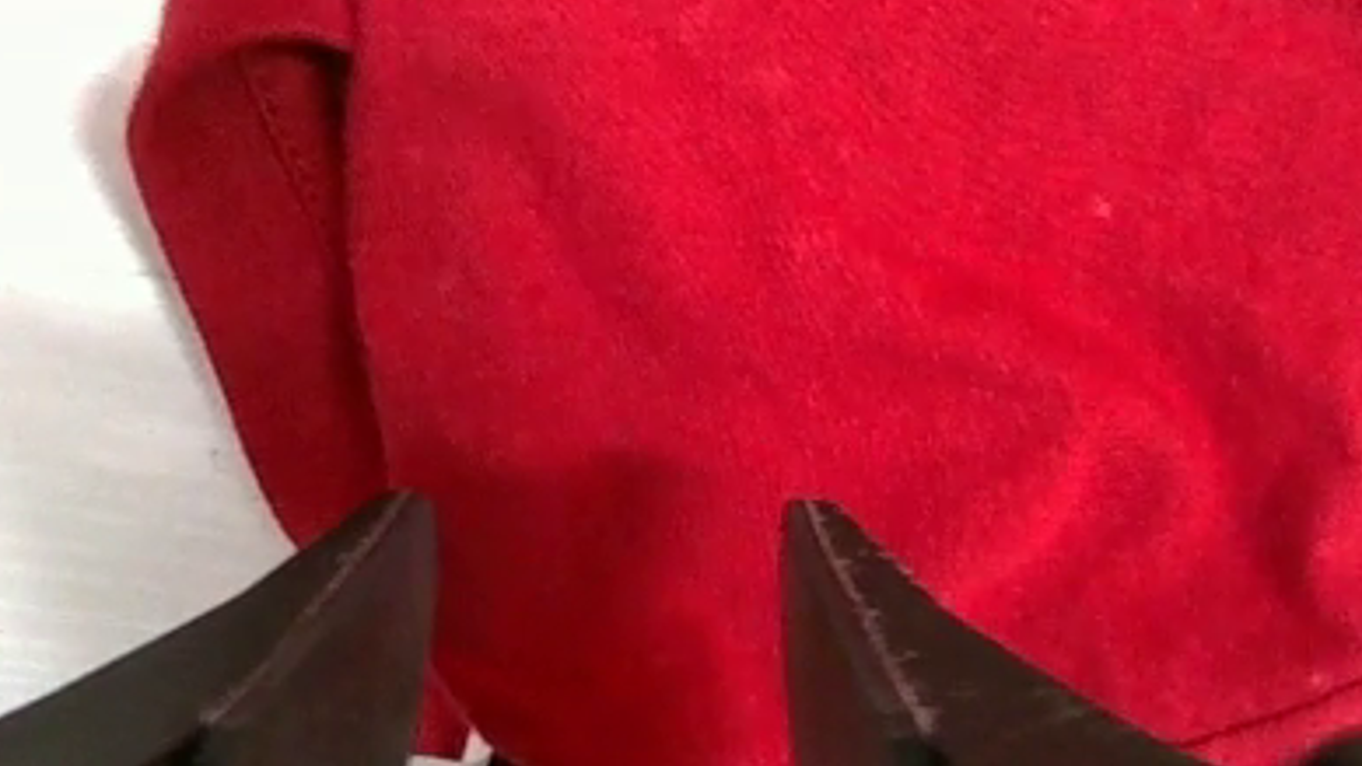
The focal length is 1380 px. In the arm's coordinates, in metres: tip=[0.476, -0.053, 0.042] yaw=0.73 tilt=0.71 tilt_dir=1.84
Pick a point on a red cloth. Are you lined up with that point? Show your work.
Red cloth: pixel (1083, 47)
Going straight down, the gripper lands at: (550, 473)
Error right in the image ≈ 0.077 m
Error up in the image ≈ 0.050 m
Image right, in the arm's axes = (cos(yaw), sin(yaw)) = (cos(0.73), sin(0.73)) = (0.745, 0.667)
Image up, in the arm's axes = (-sin(yaw), cos(yaw)) = (-0.667, 0.745)
Move = error right · image right + error up · image up = 0.077 · (0.745, 0.667) + 0.050 · (-0.667, 0.745) = (0.024, 0.089) m
Goal = tip + move = (0.476, -0.053) + (0.024, 0.089) = (0.500, 0.036) m
Distance to move = √(0.024² + 0.089²) = 0.092 m
Lined up (within 0.02 m)? 0.092 ≥ 0.02, so no
